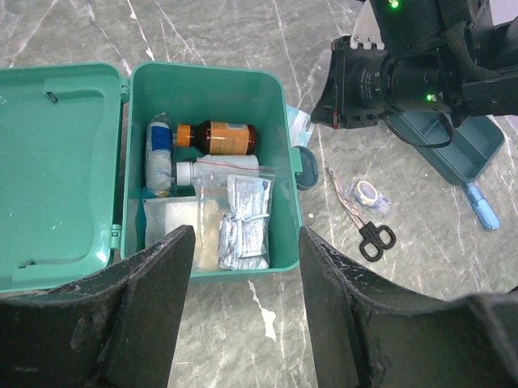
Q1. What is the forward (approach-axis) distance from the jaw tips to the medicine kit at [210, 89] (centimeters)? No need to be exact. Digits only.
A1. 24

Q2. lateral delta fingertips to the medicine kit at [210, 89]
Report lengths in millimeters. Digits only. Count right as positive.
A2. -59

